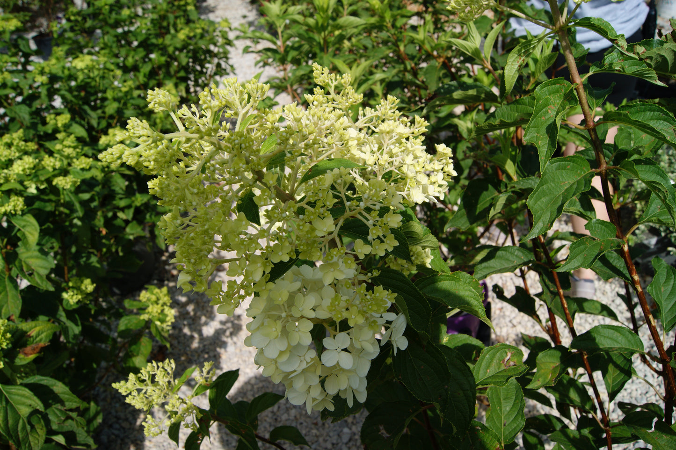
**Question:** Tell me the depth offset from the serrated green leaf near column 549, row 116 to the reddish brown stem near column 574, row 335. Give it in inches.
**Answer:** 5.2

**Question:** what is distance of the secondary flower cluster near column 292, row 219 to the camera
Give it in inches.
**Answer:** 15.7

**Question:** 10 inches — is the spot at pixel column 39, row 383 closer than that to the camera? Write 1 for yes and 0 for no.
**Answer:** 0

